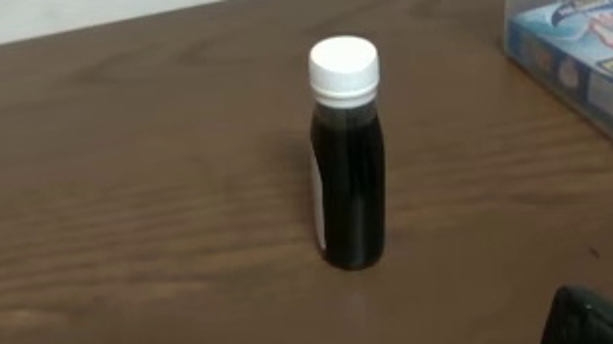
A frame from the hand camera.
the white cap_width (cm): 3.0
